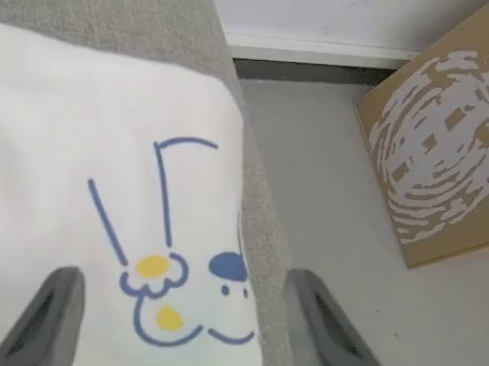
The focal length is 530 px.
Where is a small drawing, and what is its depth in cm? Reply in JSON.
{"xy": [441, 133], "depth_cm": 62.1}
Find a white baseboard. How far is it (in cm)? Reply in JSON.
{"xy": [251, 47], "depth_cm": 62.3}
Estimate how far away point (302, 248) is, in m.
0.621
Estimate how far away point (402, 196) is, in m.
0.669
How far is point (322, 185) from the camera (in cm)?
66.5
